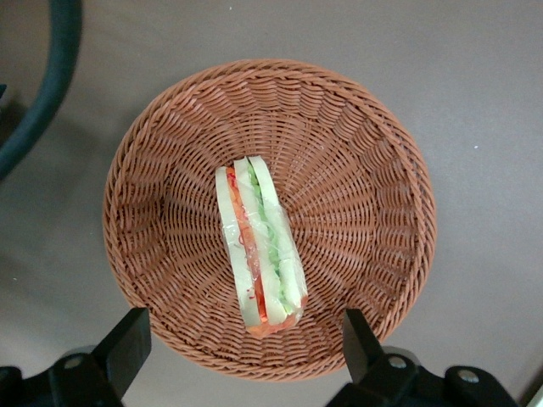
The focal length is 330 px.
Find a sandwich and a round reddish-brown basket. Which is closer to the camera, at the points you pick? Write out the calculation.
Sandwich: pixel (263, 253), depth: about 24.5 cm
Round reddish-brown basket: pixel (348, 169), depth: about 31.1 cm
Compare the depths: 24.5 < 31.1
Closer: sandwich
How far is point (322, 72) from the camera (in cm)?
25.8
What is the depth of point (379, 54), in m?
0.304
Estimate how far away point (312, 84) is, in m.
0.265
